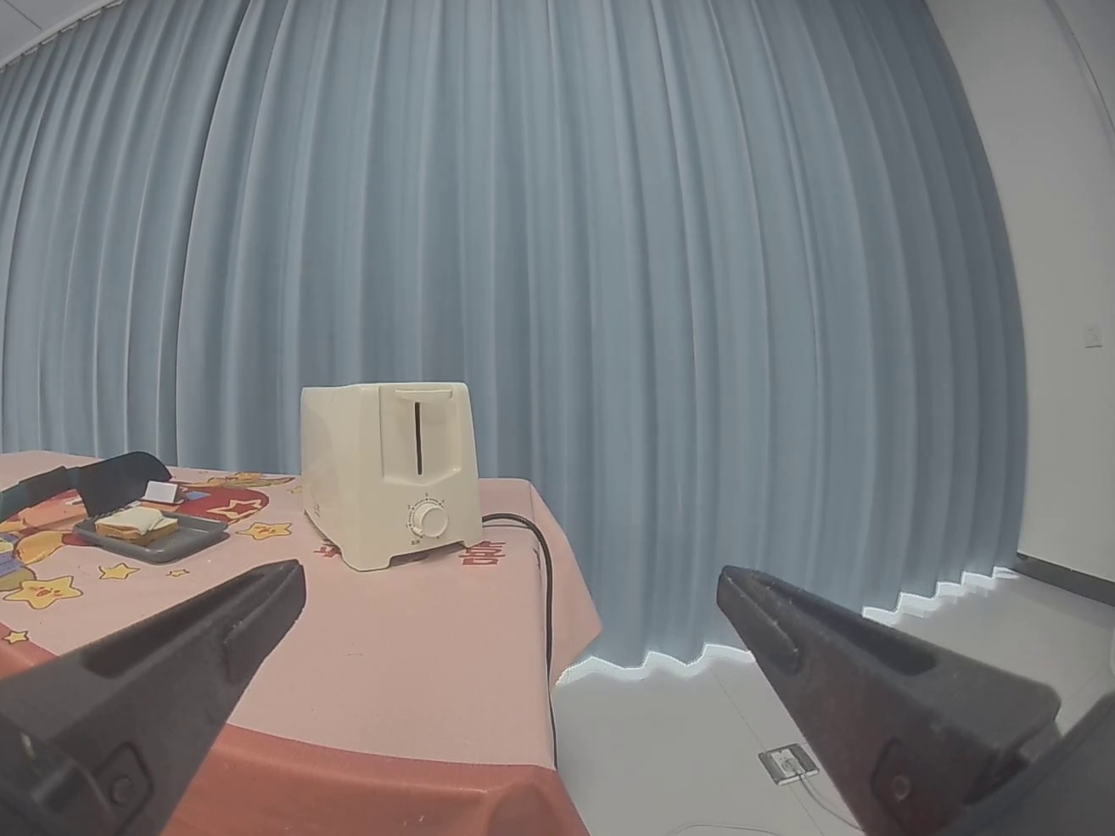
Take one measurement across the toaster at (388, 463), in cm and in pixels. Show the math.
True span ≈ 15.1 cm
Opposite edges: (383, 382), (395, 557)
Span in the image = sqrt((395 - 383)^2 + (557 - 382)^2) = 175 px
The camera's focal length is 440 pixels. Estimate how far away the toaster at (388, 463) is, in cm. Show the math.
Depth = focal length * true span / span in the image = 440 * 15.1 / 175 = 38.0 cm
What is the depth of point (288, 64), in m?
1.32
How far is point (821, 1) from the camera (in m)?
1.30
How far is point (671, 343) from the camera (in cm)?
124.9
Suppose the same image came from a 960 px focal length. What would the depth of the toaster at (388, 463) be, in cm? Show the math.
Depth = focal length * true span / span in the image = 960 * 15.1 / 175 = 82.8 cm
